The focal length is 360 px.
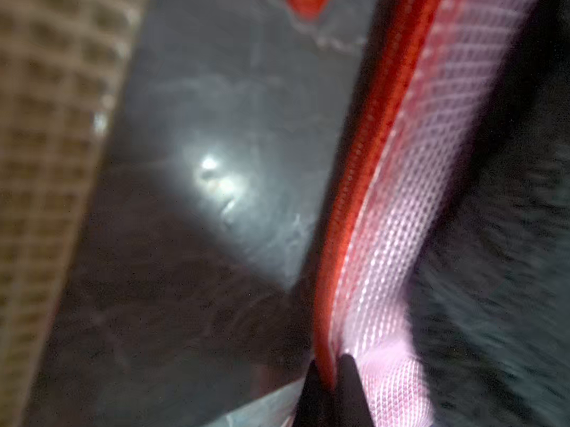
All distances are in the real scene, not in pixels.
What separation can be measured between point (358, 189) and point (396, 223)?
0.76 inches

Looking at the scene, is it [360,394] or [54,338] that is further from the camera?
[360,394]

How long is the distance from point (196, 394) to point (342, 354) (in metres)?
0.039

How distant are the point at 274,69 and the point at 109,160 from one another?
20mm

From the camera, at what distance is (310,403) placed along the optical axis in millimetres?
80

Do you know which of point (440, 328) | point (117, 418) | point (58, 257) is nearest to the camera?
point (58, 257)

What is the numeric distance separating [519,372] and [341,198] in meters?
0.061

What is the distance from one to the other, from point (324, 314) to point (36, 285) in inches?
2.06

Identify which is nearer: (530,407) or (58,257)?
(58,257)

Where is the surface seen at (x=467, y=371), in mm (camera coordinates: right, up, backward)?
(49, -39, -94)

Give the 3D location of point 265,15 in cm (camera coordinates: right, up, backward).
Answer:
(-0.2, 2.1, -3.8)

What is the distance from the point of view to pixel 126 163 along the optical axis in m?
0.041

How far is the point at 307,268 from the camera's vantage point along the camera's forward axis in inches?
2.80

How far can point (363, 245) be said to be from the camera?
0.241 feet

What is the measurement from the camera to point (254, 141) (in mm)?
46

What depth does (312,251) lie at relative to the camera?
0.224 feet

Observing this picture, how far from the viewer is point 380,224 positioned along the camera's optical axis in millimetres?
72

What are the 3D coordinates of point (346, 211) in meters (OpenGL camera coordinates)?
(0.011, 0.001, -0.064)

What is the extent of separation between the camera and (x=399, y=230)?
78mm

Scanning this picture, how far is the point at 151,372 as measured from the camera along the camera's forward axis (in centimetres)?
6.4

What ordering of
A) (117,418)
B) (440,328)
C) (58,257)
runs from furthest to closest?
(440,328) > (117,418) > (58,257)

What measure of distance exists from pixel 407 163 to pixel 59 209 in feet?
0.171

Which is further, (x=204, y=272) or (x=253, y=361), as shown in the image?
(x=253, y=361)
